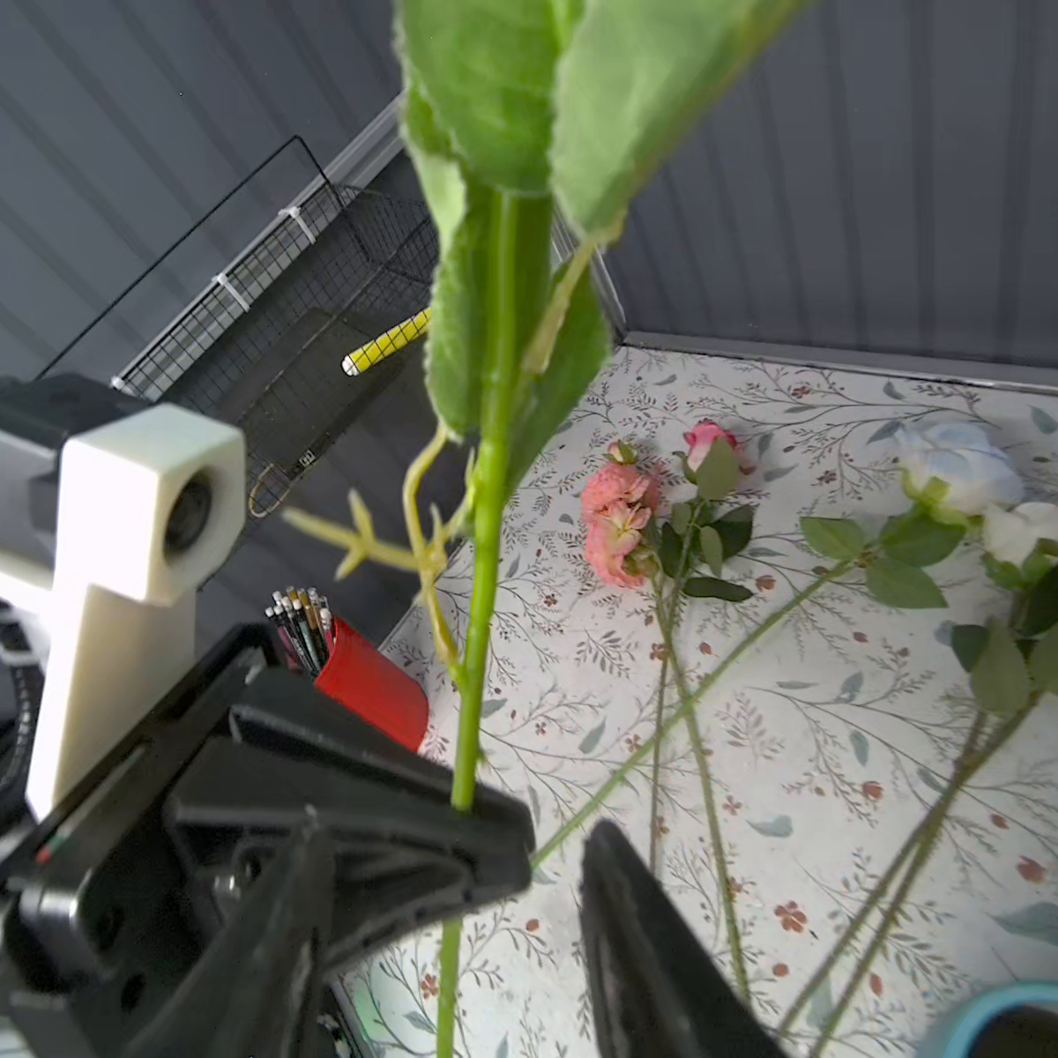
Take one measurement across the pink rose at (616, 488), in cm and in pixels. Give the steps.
Actual size ~ 7.4 cm
Endpoints: (581, 498), (654, 478)
Size in pixels = sqrt((654 - 581)**2 + (498 - 478)**2) = 76 px
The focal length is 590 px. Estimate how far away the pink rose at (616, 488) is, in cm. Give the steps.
Depth = focal length * actual size / size in pixels = 590 * 7.4 / 76 = 57.4 cm
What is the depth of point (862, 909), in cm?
35.9
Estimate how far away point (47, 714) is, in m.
0.125
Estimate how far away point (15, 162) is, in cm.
44.4
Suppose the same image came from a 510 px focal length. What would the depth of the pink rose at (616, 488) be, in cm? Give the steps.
Depth = focal length * actual size / size in pixels = 510 * 7.4 / 76 = 49.7 cm
